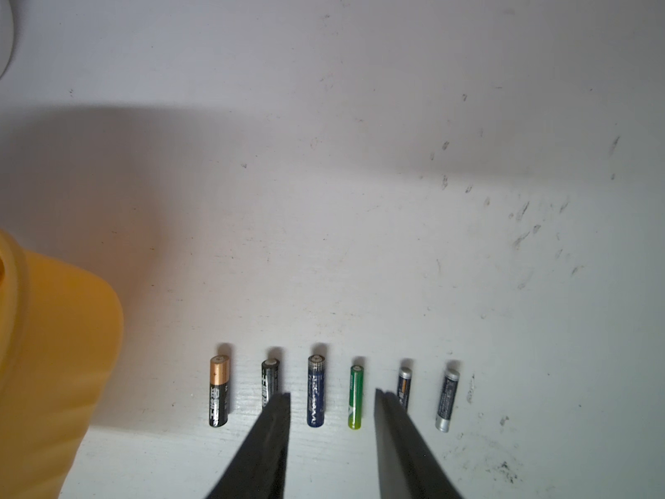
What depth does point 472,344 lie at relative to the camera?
214 mm

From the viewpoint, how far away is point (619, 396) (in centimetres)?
21.2

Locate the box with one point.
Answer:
[51, 346]

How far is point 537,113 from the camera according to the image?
20.2 centimetres

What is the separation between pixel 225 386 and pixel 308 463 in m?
0.089

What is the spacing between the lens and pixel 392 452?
0.240 feet

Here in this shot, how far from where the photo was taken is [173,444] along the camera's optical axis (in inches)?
8.99

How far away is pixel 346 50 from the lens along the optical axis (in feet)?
0.672

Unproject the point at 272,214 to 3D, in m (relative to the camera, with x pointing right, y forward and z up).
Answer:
(-0.046, 0.213, 0.025)

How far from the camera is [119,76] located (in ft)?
0.696

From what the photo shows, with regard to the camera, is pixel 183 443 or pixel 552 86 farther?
pixel 183 443

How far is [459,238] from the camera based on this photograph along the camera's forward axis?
0.686 ft

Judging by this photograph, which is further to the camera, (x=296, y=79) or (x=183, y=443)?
(x=183, y=443)

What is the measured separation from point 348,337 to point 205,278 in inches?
4.72

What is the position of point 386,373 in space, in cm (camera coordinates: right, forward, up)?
(4.2, 21.7, -8.9)

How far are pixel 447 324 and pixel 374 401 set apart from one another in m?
0.078

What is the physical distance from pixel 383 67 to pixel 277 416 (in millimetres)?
216
